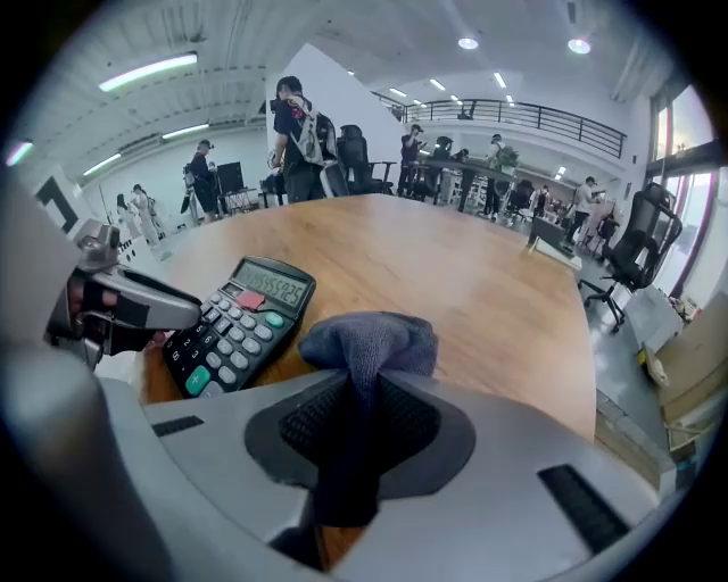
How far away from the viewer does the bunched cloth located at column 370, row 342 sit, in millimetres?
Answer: Around 103 mm.
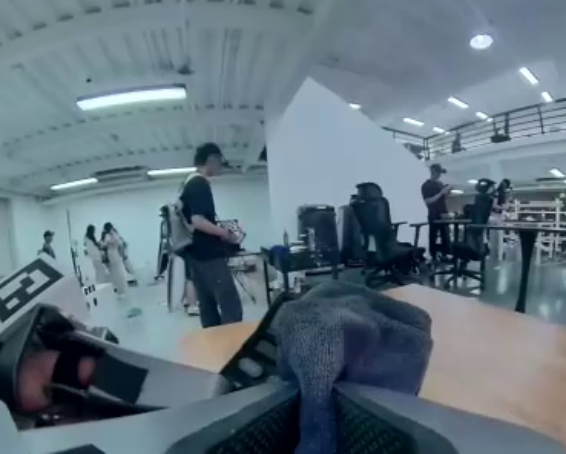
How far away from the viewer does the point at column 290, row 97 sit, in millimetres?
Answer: Around 2804 mm.
